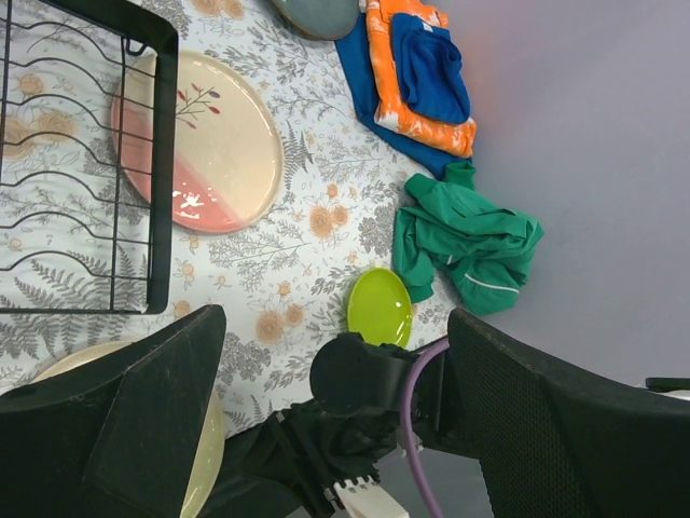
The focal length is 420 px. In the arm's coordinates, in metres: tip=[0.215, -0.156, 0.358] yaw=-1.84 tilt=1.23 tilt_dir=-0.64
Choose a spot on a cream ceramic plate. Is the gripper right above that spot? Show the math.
Cream ceramic plate: pixel (211, 441)
Where the gripper would land: (72, 331)
Error right in the image ≈ 0.145 m
Error up in the image ≈ -0.115 m
Image right, in the arm's axes = (cos(yaw), sin(yaw)) = (cos(-1.84), sin(-1.84)) = (-0.266, -0.964)
Image up, in the arm's axes = (-sin(yaw), cos(yaw)) = (0.964, -0.266)
Move = error right × image right + error up × image up = 0.145 × (-0.266, -0.964) + (-0.115) × (0.964, -0.266) = (-0.149, -0.109) m
Target = tip + move = (0.215, -0.156) + (-0.149, -0.109) = (0.066, -0.265) m
Distance to move = √((-0.149)² + (-0.109)²) = 0.185 m
Lined up (within 0.02 m)? 0.185 ≥ 0.02, so no
